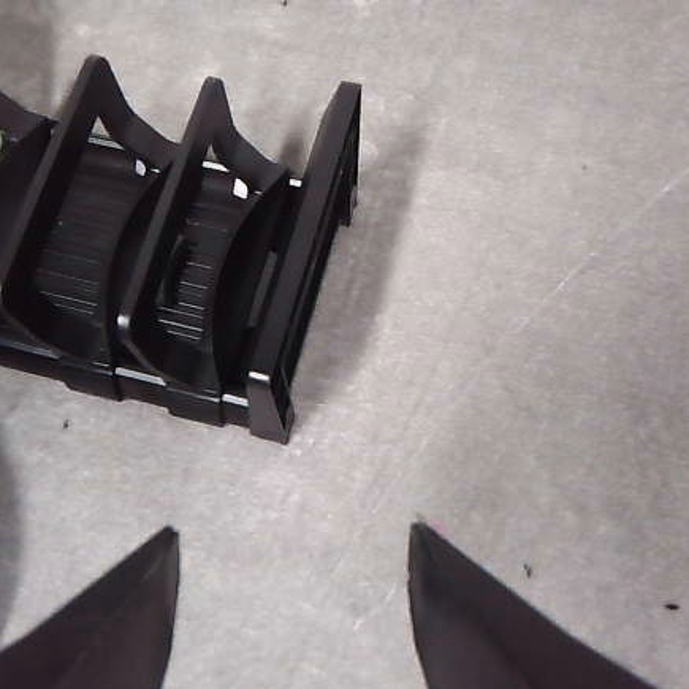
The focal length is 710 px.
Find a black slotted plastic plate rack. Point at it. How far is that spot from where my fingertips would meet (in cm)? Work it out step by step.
Where the fingertips would meet: at (295, 549), depth: about 12.3 cm
Black slotted plastic plate rack: at (156, 257), depth: about 24.1 cm
Ahead = object depth - fingertip depth = 24.1 - 12.3 = 11.8 cm
Right of the fingertips: about -4.6 cm
Down from the fingertips: about -7.0 cm
Total distance = sqrt(ahead^2 + right^2 + down^2) = sqrt(11.8^2 + (-4.6)^2 + (-7.0)^2) = 14.5 cm
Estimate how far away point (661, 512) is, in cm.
27.8
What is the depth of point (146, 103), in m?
0.353
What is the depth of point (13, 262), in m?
0.241
